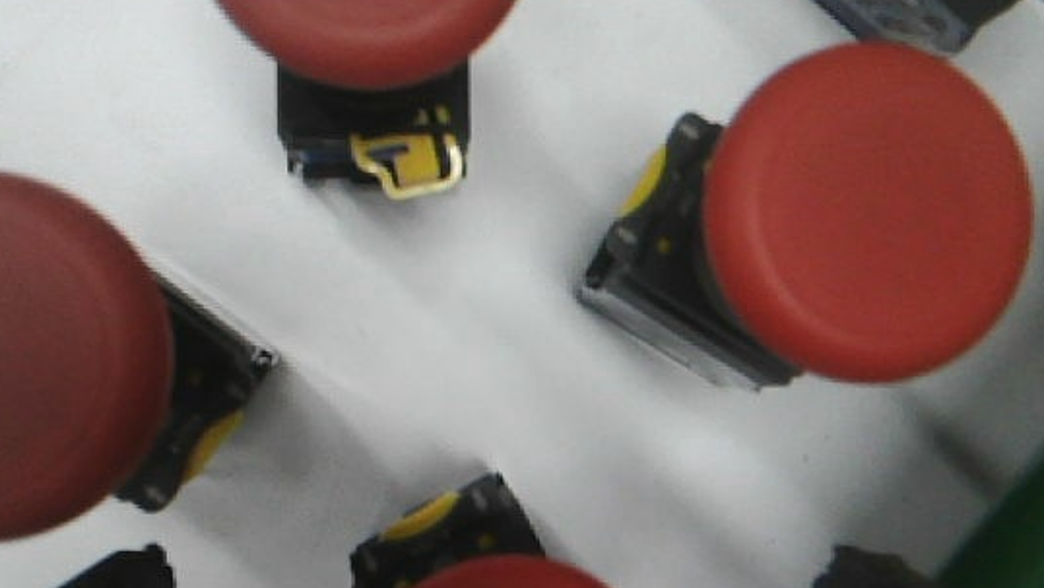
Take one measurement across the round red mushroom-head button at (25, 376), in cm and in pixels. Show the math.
Actual span: about 3.7 cm
Opposite edges: (25, 179), (25, 532)
Span in the image = 532 - 179 = 353 px
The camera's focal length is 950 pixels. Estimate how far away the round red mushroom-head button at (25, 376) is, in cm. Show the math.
Depth = focal length * actual span / span in the image = 950 * 3.7 / 353 = 10.0 cm
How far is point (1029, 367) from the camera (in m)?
0.189
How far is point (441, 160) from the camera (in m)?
0.142
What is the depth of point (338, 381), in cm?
17.5
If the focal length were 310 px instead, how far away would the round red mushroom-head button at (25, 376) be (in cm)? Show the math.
Depth = focal length * actual span / span in the image = 310 * 3.7 / 353 = 3.2 cm
